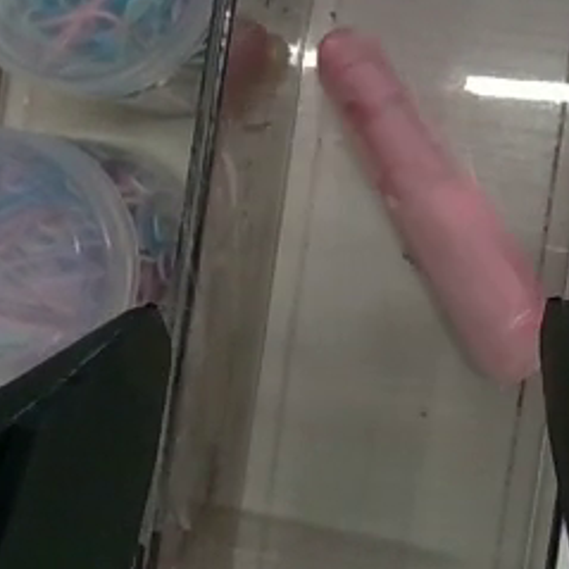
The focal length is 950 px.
The pink marker located at (484, 284) — how wide is it in reality?
a: 2.2 centimeters b: 1.1 centimeters
a
Depth to the pink marker located at (484, 284), please.
a: 22.0 centimeters b: 45.2 centimeters
a
Check the length of the pink marker located at (484, 284).
a: 9.5 centimeters b: 15.2 centimeters
a
